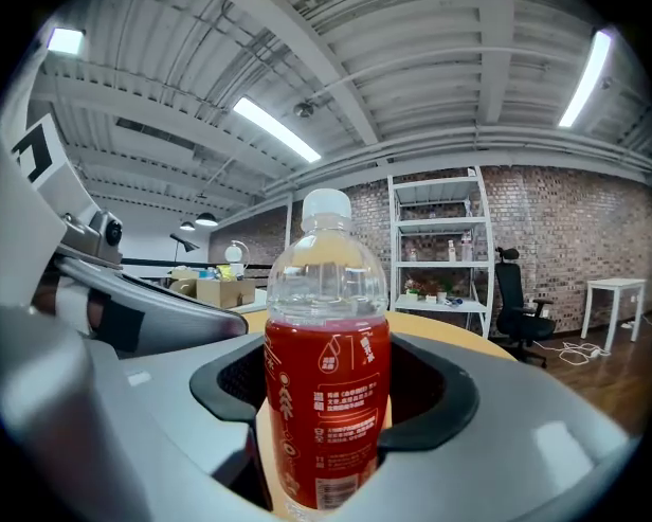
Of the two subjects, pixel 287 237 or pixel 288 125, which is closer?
pixel 288 125

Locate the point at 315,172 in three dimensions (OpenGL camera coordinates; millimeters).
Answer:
(-179, 1576, -2584)

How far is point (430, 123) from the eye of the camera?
5.124ft

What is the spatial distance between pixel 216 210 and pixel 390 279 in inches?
233.59

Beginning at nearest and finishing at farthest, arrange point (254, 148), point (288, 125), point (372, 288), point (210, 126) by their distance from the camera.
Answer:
1. point (372, 288)
2. point (288, 125)
3. point (210, 126)
4. point (254, 148)

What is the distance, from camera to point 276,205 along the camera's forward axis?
3.664m

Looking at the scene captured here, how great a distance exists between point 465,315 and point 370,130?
260.9 cm

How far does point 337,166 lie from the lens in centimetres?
233.7

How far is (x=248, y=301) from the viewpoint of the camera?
848 mm

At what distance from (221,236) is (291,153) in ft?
15.088

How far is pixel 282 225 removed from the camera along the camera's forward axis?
3.514 meters

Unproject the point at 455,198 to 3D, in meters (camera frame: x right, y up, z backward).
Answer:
(1.677, 0.795, -1.632)

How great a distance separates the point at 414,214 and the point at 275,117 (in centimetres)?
209.5

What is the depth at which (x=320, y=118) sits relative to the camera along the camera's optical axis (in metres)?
1.744

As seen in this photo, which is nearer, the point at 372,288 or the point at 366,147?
the point at 372,288

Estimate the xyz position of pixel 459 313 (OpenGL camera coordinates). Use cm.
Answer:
(171.1, -69.3, -163.8)

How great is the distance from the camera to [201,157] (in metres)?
2.274

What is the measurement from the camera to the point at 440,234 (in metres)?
1.815

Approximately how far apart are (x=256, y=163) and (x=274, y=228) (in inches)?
60.75

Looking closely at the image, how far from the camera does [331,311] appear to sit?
60mm

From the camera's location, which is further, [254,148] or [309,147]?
[254,148]

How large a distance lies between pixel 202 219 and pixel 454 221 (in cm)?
445.5

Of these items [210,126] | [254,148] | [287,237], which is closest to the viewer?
[210,126]
